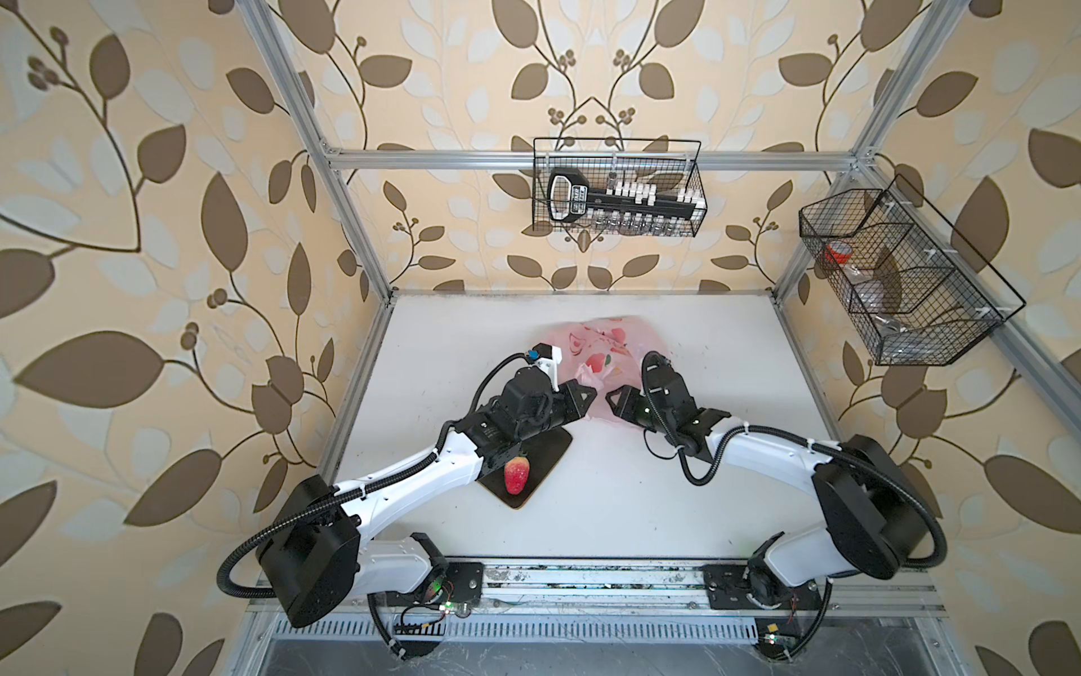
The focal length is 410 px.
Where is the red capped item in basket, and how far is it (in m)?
(839, 251), 0.895 m
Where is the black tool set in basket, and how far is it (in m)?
(571, 198), 0.860 m
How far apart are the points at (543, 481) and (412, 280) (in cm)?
73.1
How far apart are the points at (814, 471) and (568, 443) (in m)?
0.520
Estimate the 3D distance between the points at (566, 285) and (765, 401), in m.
0.625
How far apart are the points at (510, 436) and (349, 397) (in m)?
0.648
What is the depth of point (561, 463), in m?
0.910
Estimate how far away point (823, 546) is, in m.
0.524
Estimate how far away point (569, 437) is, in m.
0.921
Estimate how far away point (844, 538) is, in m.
0.462
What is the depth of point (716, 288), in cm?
125.5
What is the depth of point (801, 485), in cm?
50.7
